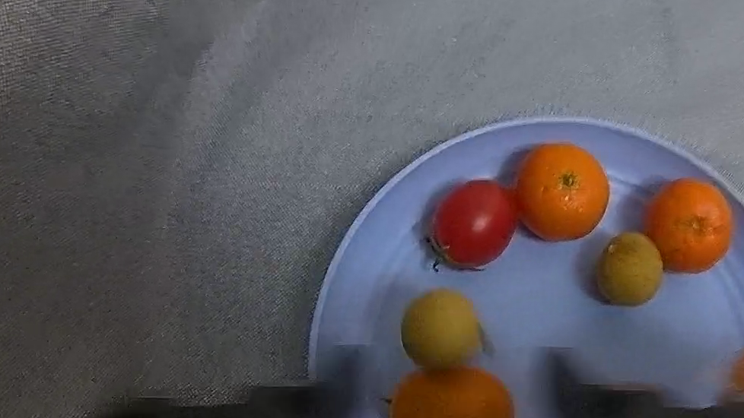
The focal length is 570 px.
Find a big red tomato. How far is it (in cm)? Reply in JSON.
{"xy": [475, 220], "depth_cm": 20.3}
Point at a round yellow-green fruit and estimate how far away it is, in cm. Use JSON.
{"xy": [631, 264], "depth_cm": 20.3}
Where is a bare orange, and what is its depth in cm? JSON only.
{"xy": [559, 182], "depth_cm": 20.7}
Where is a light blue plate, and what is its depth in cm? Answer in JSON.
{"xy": [534, 299], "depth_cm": 21.4}
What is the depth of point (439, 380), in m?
0.173
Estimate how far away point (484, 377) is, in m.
0.176
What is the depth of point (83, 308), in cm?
16.3
